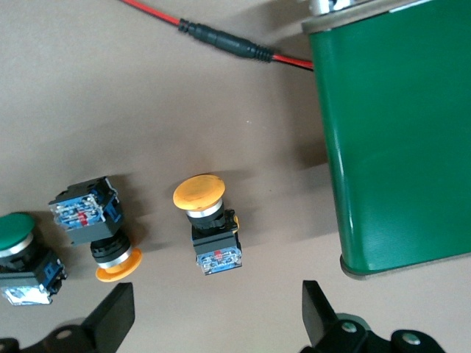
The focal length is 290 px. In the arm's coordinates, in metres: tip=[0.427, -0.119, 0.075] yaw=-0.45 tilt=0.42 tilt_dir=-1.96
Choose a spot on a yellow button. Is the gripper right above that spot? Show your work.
Yellow button: pixel (200, 191)
Where the gripper would land: (221, 224)
Offset right in the image ≈ -0.014 m
Offset up in the image ≈ 0.027 m
Image right, in the arm's axes = (cos(yaw), sin(yaw)) = (cos(-0.45), sin(-0.45)) = (0.900, -0.435)
Image up, in the arm's axes = (-sin(yaw), cos(yaw)) = (0.435, 0.900)
Move = offset right * image right + offset up * image up = -0.014 * (0.900, -0.435) + 0.027 * (0.435, 0.900) = (-0.001, 0.030) m
Goal = tip + move = (0.427, -0.119) + (-0.001, 0.030) = (0.426, -0.089) m
Distance to move = sqrt((-0.001)^2 + 0.030^2) = 0.030 m
Lined up (within 0.02 m)? 0.030 >= 0.02, so no
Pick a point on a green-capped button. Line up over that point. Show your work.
Green-capped button: pixel (17, 226)
Where the gripper would land: (221, 224)
Offset right in the image ≈ -0.162 m
Offset up in the image ≈ -0.004 m
Image right, in the arm's axes = (cos(yaw), sin(yaw)) = (cos(-0.45), sin(-0.45)) = (0.900, -0.435)
Image up, in the arm's axes = (-sin(yaw), cos(yaw)) = (0.435, 0.900)
Move = offset right * image right + offset up * image up = -0.162 * (0.900, -0.435) + (-0.004) * (0.435, 0.900) = (-0.148, 0.067) m
Goal = tip + move = (0.427, -0.119) + (-0.148, 0.067) = (0.279, -0.052) m
Distance to move = sqrt((-0.148)^2 + 0.067^2) = 0.162 m
Already lined up (within 0.02 m)? 0.162 >= 0.02, so no
